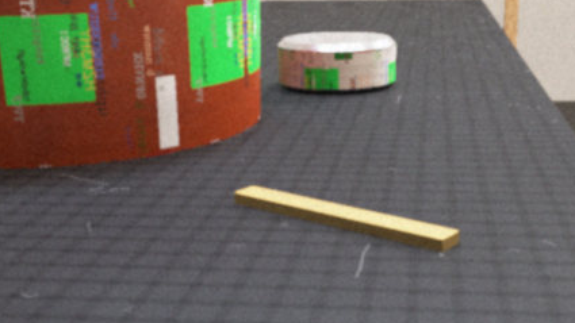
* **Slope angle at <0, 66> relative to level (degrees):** 89
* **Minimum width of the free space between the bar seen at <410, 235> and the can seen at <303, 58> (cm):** 24
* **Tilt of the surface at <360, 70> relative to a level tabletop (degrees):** 90
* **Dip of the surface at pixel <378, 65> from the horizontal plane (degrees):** 90
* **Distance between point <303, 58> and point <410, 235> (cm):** 31
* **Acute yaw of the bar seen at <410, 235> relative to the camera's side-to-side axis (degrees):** 41
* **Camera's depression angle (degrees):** 14
